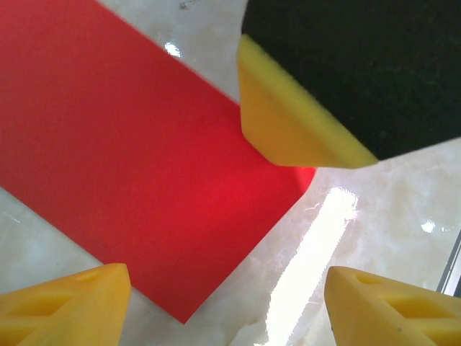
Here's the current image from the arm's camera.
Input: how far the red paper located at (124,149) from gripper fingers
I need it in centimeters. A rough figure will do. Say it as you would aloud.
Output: nine centimetres
